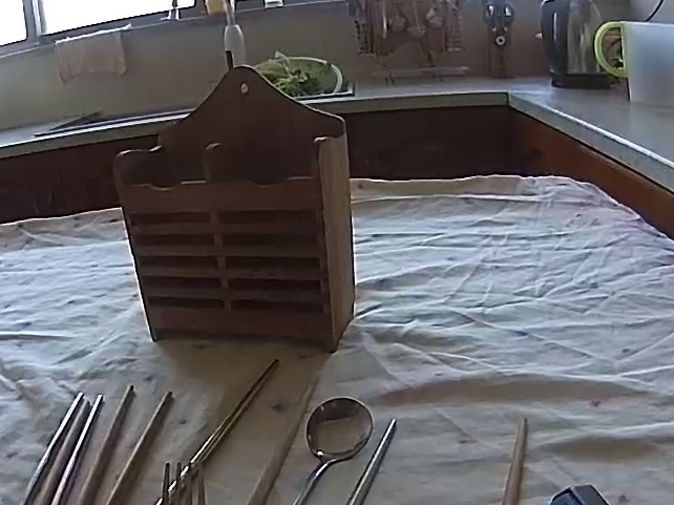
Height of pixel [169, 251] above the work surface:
65 mm
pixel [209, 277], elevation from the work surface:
46 mm
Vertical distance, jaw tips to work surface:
116 mm
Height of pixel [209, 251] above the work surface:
65 mm
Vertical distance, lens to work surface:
200 mm
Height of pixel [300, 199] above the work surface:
99 mm
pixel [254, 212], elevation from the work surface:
91 mm
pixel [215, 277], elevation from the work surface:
45 mm
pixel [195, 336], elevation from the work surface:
0 mm
